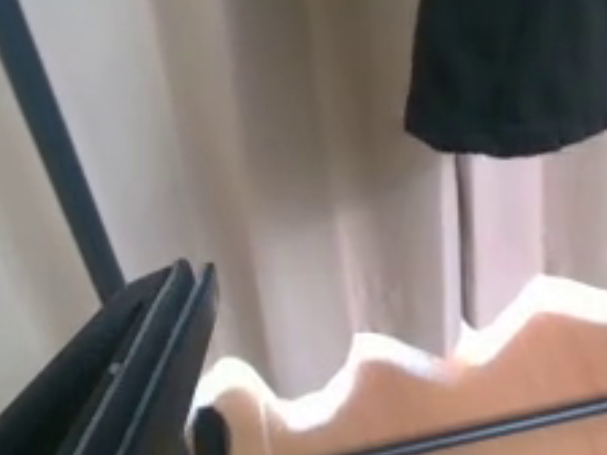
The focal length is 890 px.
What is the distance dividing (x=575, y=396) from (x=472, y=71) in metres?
0.714

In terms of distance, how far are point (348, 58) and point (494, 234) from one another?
0.941 ft

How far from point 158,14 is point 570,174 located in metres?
0.494

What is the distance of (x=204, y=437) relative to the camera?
1075 millimetres

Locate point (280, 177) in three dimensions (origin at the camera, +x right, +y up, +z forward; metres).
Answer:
(-0.020, 0.051, 0.949)

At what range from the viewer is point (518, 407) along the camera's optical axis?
1060 millimetres

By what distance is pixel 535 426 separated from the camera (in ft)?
3.360

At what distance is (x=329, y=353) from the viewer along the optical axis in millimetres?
1118

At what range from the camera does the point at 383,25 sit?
0.859 metres

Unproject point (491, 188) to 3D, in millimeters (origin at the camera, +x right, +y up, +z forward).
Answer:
(210, 45, 989)

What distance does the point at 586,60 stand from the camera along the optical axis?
1.572 feet

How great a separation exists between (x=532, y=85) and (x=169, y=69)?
1.604 feet

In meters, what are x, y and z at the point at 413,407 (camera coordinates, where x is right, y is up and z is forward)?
(0.135, -0.222, 1.092)

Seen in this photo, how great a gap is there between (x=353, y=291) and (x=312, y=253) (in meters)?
0.102

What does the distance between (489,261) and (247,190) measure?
0.314 metres

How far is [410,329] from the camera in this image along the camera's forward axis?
110.5 centimetres

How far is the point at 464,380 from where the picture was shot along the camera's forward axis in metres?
1.111

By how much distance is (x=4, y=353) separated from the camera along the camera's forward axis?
1104mm
